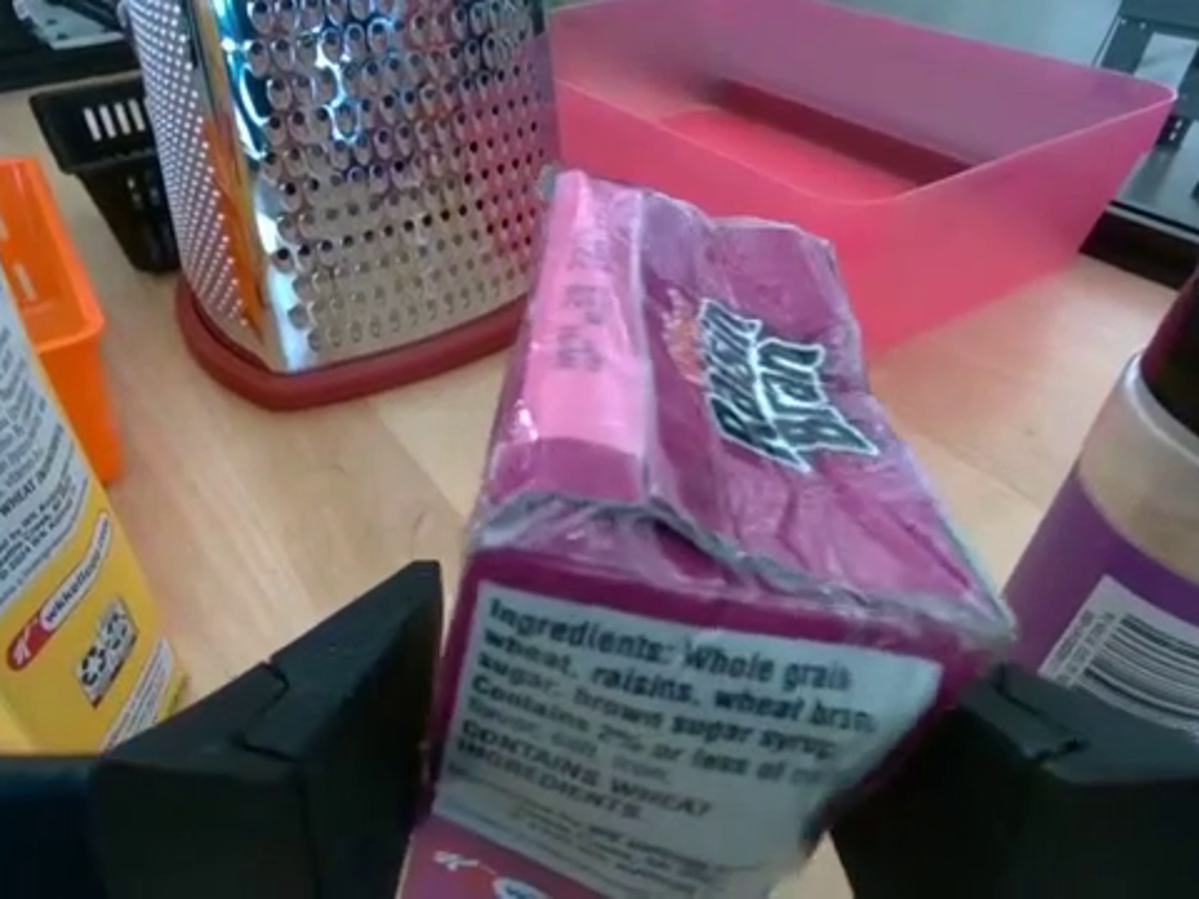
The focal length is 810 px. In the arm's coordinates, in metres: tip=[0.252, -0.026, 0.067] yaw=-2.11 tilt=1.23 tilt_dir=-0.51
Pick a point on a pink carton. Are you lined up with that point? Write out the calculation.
Pink carton: at (720, 540)
Where the gripper would land if lowered vertically: (598, 592)
Error right in the picture ≈ 0.008 m
Error up in the picture ≈ -0.027 m, after correcting for the viewing angle (in raw pixels, the point is above the landing spot)
Picture right, in the arm's axes = (cos(yaw), sin(yaw)) = (cos(-2.11), sin(-2.11)) = (-0.513, -0.858)
Picture up, in the arm's axes = (-sin(yaw), cos(yaw)) = (0.858, -0.513)
Move = error right · picture right + error up · picture up = 0.008 · (-0.513, -0.858) + (-0.027) · (0.858, -0.513) = (-0.027, 0.007) m
New position = tip + move = (0.252, -0.026) + (-0.027, 0.007) = (0.225, -0.019) m
Distance to move = √((-0.027)² + 0.007²) = 0.028 m
Lined up (within 0.02 m)? 0.028 ≥ 0.02, so no
